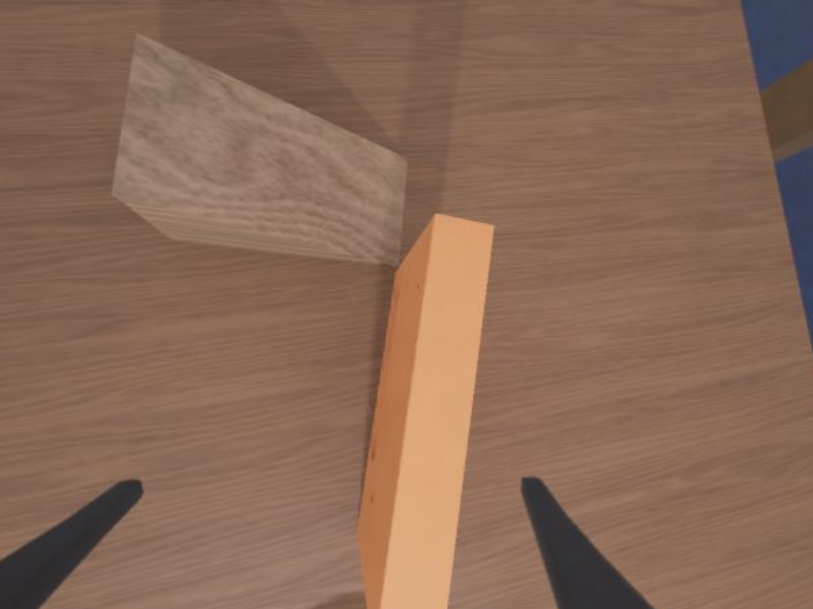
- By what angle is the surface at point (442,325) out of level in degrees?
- approximately 0°
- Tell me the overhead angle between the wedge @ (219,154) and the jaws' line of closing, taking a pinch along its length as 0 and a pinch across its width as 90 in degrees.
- approximately 4°
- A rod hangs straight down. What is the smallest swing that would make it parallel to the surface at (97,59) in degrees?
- approximately 90°
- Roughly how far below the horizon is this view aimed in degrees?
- approximately 78°
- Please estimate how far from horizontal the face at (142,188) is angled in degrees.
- approximately 29°
